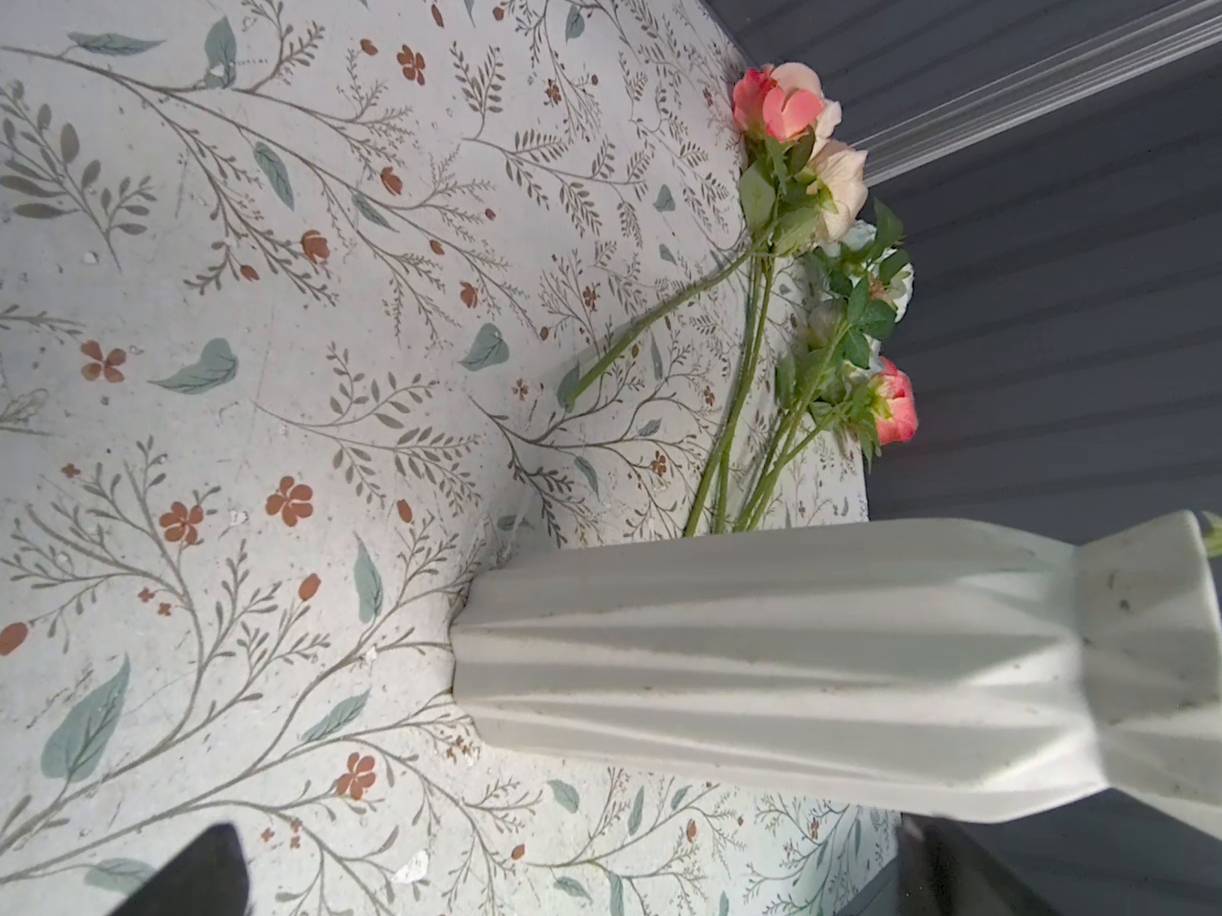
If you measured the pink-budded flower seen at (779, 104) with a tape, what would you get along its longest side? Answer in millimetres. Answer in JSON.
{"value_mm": 94}
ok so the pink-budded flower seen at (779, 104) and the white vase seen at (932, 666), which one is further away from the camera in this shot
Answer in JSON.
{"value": "pink-budded flower"}
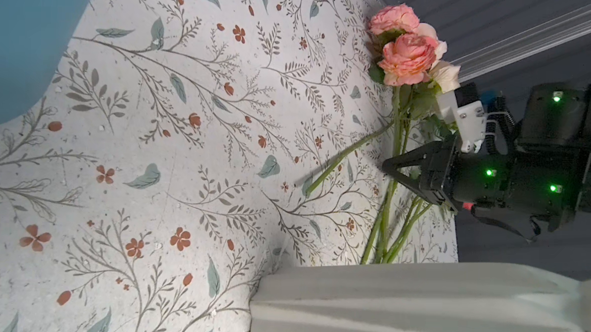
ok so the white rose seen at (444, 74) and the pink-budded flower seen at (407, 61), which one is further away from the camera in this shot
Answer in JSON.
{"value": "white rose"}
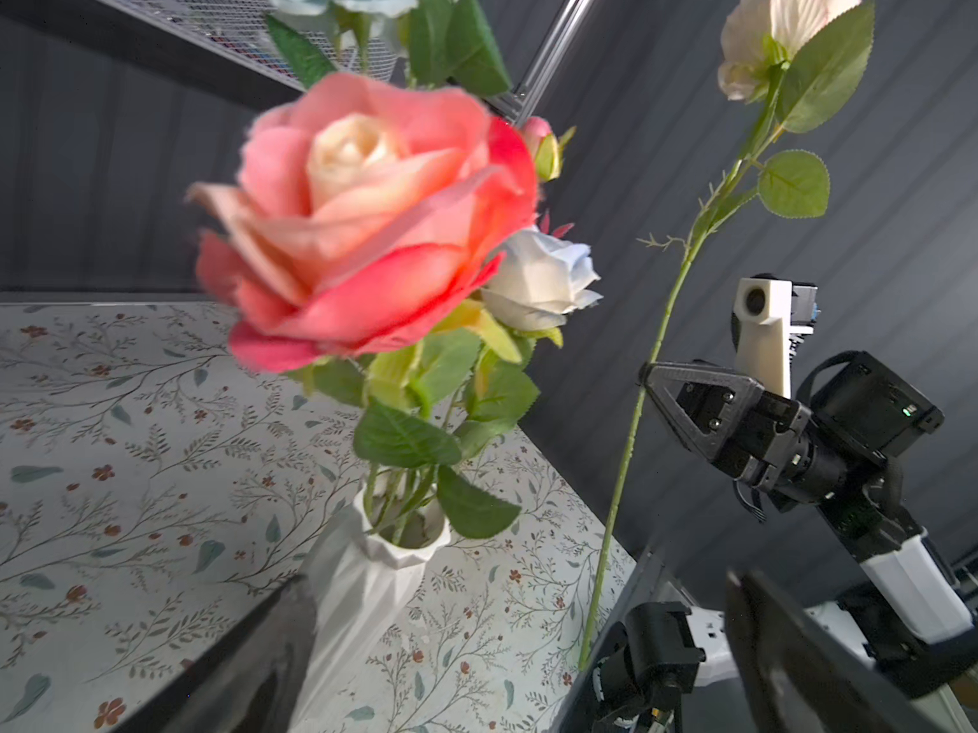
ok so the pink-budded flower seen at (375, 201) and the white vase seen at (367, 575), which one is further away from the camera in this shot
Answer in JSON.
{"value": "white vase"}
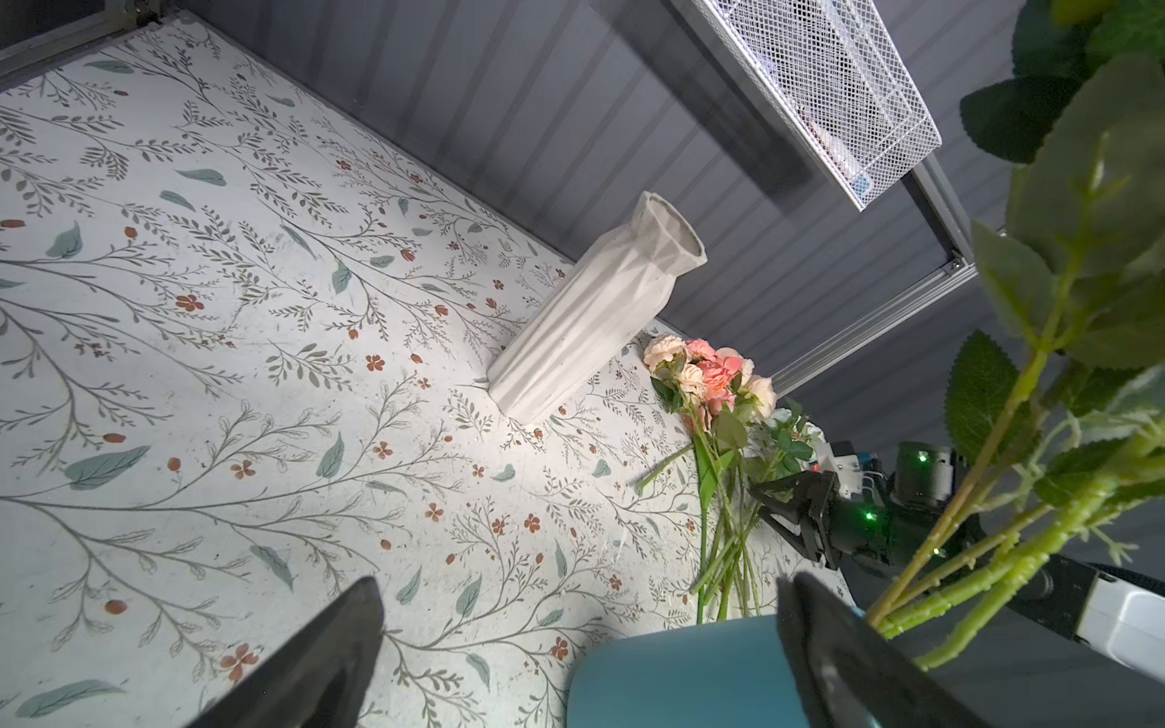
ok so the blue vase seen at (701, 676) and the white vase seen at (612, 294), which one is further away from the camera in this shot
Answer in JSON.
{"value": "white vase"}
